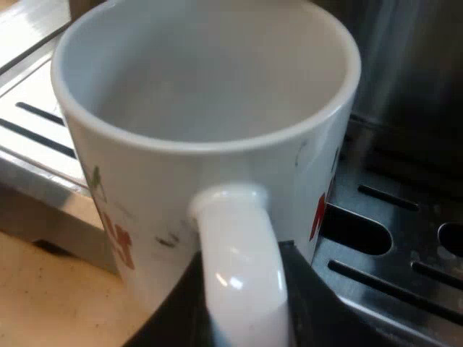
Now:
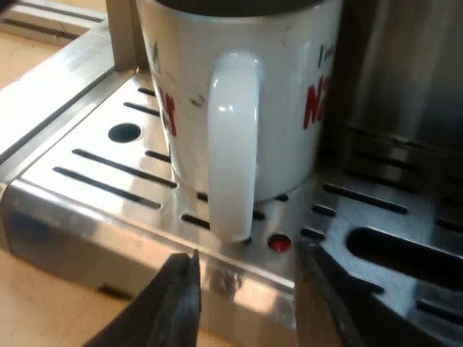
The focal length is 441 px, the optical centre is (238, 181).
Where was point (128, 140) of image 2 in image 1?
hidden
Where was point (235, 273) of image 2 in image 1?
hidden
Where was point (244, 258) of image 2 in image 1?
hidden
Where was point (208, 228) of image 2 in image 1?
hidden
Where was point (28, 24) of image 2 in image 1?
out of view
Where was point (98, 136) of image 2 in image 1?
[46, 90]
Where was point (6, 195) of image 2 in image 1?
out of view
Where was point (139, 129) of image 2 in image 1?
hidden
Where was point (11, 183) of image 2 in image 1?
out of view
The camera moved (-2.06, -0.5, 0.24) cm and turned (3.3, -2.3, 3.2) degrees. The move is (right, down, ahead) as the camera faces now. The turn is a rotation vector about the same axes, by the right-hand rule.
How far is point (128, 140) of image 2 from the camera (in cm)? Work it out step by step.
Same point in image 1: hidden, so can't triangulate
Depth by eye ≈ 26.2 cm
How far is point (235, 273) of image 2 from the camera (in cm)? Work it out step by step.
Same point in image 1: hidden, so can't triangulate
Depth by eye ≈ 20.1 cm
